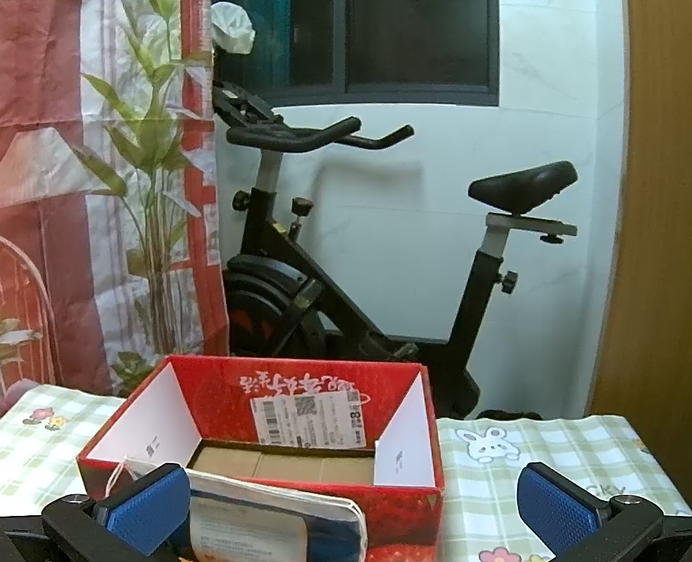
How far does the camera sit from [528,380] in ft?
4.546

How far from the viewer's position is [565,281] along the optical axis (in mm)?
1289

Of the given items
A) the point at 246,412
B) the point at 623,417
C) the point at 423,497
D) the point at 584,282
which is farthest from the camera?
the point at 584,282

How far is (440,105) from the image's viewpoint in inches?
52.09

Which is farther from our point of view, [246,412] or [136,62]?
[136,62]

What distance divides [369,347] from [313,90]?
94.8 centimetres

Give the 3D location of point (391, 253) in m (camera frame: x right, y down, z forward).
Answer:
(0.130, -0.081, 1.461)

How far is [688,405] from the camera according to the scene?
2.223 feet

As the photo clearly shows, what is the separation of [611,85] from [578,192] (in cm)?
32.3

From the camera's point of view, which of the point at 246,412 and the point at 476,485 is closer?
the point at 476,485

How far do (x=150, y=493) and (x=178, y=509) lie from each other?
1.5 centimetres

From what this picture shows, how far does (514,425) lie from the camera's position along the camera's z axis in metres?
0.668

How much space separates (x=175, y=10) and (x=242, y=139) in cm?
34.5

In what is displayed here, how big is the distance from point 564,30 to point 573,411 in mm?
1025

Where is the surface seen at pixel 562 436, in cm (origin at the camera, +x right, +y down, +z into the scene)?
(29.8, 20.7, 62.7)

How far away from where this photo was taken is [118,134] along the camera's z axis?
2.884ft

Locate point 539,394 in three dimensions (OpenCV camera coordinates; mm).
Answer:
(569, 321, 1382)

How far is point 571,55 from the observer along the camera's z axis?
1.146 metres

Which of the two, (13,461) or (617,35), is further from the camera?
(617,35)

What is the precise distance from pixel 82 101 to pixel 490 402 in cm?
131.4

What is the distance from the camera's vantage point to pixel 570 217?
124.8 centimetres

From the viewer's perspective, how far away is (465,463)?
1.891ft

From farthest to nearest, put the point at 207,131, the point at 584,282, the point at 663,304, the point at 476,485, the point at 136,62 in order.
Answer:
1. the point at 584,282
2. the point at 207,131
3. the point at 136,62
4. the point at 663,304
5. the point at 476,485
